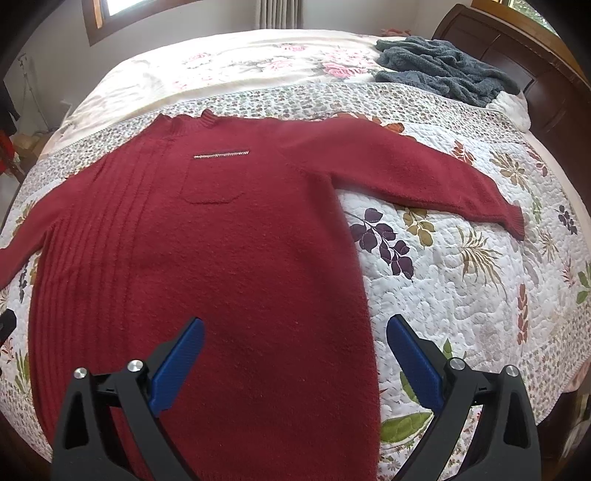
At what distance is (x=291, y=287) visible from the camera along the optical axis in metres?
0.209

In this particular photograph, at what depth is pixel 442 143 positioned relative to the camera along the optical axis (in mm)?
324

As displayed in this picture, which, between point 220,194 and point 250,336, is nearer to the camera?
point 250,336

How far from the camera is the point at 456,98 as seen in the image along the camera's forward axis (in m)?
0.443

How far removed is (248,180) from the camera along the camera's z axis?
10.68 inches

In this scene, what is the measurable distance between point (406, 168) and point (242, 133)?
0.257 metres

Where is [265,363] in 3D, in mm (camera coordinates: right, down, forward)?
(-27, 95, 177)

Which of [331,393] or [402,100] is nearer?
[331,393]

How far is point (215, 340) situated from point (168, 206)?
0.171 m

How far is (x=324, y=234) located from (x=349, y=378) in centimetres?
14.2

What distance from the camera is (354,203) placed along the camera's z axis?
252mm

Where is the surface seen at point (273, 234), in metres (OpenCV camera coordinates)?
(-0.023, -0.019, 0.235)

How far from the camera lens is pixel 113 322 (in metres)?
0.176

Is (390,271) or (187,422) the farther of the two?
(390,271)

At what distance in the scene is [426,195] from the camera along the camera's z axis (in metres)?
0.258

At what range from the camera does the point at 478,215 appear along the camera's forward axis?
0.816ft

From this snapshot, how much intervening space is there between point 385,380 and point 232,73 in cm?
75.4
